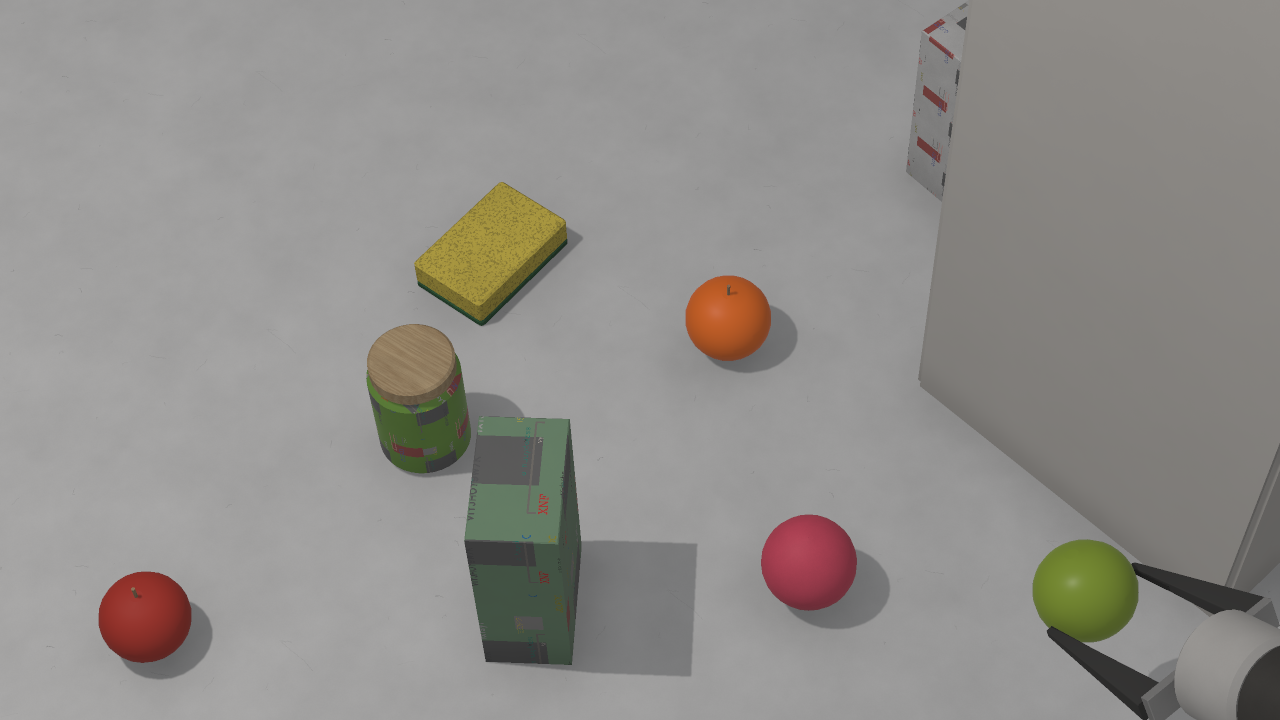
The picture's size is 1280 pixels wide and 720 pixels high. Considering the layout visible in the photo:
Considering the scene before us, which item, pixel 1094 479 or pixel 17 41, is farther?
pixel 17 41

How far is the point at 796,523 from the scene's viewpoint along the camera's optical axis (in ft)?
4.939

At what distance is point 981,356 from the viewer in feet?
5.088

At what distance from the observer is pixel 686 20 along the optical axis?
6.141 feet

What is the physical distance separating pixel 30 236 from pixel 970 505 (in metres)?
0.776

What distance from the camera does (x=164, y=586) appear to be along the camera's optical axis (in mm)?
1500

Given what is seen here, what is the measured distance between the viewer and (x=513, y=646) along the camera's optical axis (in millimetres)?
1498

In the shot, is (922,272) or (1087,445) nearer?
(1087,445)

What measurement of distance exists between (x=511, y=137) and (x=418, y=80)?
10.4 cm

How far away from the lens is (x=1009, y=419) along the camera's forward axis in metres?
1.573

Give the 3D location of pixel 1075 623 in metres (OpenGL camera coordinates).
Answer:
(0.271, -0.164, -1.356)

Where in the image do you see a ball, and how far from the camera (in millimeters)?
[809, 562], 1487 millimeters

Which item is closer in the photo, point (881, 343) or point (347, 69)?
point (881, 343)

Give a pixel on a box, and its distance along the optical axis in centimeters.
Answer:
(524, 539), 138.3 centimeters

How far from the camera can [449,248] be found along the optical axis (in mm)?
1696

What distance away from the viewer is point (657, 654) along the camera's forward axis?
4.984ft

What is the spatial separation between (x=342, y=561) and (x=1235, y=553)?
2.039 feet

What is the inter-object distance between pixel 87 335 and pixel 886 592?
0.648 metres

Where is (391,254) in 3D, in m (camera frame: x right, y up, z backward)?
(-0.197, 0.084, -1.731)
